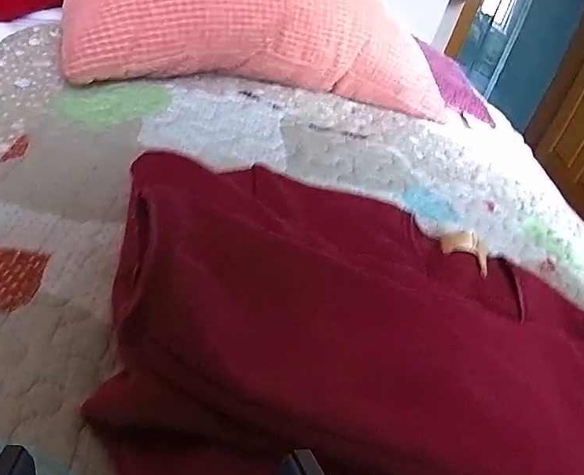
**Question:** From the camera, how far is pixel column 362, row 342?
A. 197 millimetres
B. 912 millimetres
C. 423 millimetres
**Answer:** A. 197 millimetres

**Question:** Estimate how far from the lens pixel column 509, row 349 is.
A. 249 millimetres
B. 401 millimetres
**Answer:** A. 249 millimetres

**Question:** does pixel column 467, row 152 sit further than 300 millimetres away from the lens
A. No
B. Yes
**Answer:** B. Yes

